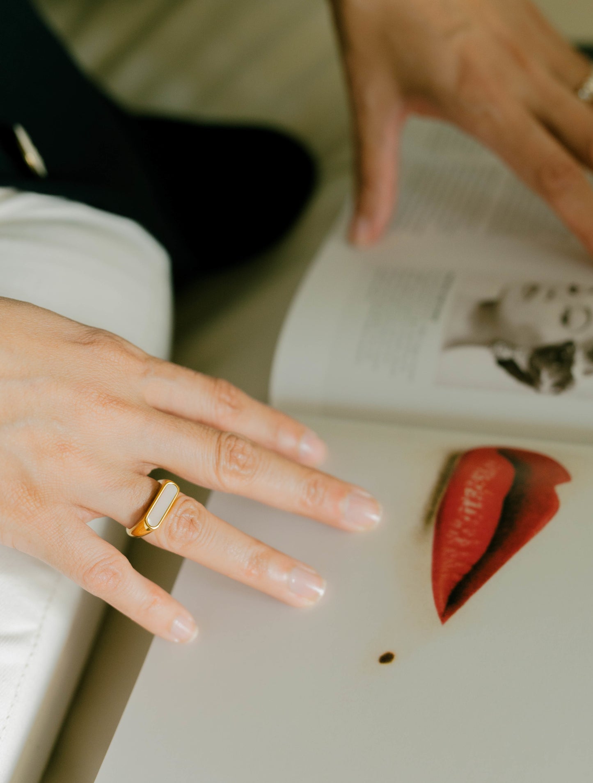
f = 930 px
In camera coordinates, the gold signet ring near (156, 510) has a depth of 26.6 centimetres.
